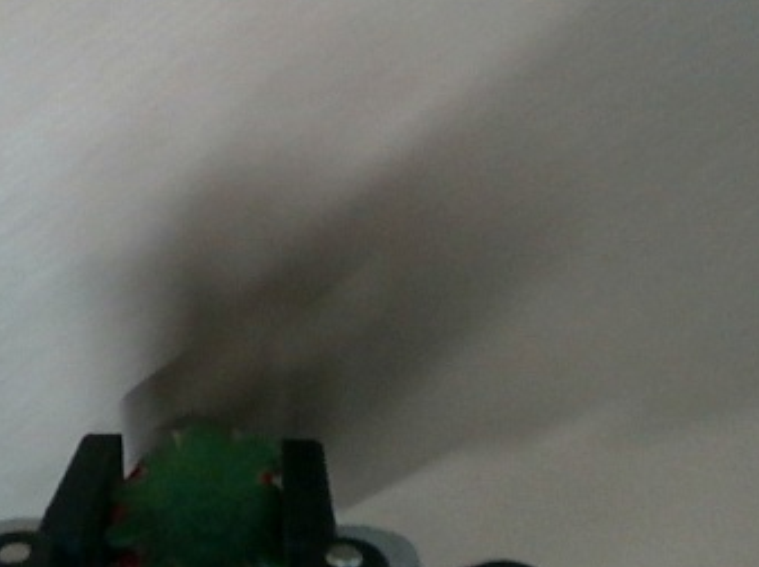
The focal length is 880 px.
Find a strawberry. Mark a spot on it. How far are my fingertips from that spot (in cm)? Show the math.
Where the fingertips would meet: at (199, 521), depth ~ 16.4 cm
Strawberry: at (194, 556), depth ~ 12.6 cm
Ahead = object depth - fingertip depth = 12.6 - 16.4 = -3.8 cm
Right of the fingertips ~ 0.2 cm
Down from the fingertips ~ -0.9 cm
Distance = sqrt(ahead**2 + right**2 + down**2) = sqrt((-3.8)**2 + 0.2**2 + (-0.9)**2) = 3.9 cm
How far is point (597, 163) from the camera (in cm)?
13.6
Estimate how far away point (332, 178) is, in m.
0.14
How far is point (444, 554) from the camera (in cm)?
15.9
